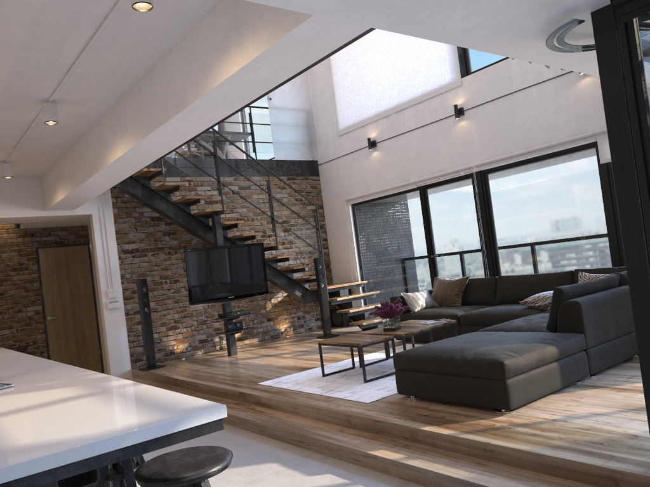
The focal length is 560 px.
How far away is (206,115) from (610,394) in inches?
130

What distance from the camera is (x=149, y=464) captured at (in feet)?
6.77

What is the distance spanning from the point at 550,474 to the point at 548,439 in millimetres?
249

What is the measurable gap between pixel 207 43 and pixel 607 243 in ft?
16.0

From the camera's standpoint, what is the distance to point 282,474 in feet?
11.7

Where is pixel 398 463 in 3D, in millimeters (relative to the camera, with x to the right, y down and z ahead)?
(425, 1215, 3236)

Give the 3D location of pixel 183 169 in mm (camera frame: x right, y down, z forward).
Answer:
(-1860, -1088, 7412)

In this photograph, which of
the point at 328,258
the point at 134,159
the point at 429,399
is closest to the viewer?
the point at 429,399

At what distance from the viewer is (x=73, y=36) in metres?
3.46

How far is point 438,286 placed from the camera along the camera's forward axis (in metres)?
7.18

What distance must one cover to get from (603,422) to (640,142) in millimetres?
1626

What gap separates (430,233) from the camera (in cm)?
818

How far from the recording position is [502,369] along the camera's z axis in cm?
350

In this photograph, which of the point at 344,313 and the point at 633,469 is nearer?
the point at 633,469

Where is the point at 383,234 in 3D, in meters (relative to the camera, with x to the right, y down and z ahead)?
(0.93, -0.27, 8.95)

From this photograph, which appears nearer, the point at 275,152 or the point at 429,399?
the point at 429,399

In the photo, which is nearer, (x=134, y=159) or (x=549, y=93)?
(x=134, y=159)

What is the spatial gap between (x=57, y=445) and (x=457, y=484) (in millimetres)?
2133

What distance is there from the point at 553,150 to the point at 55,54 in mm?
5222

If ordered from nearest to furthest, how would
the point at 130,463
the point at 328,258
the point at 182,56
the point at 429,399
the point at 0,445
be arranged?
1. the point at 0,445
2. the point at 130,463
3. the point at 182,56
4. the point at 429,399
5. the point at 328,258

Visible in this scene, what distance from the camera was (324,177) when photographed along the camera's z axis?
9.91 meters

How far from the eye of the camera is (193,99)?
362cm

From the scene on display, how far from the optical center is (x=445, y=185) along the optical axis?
7908 mm
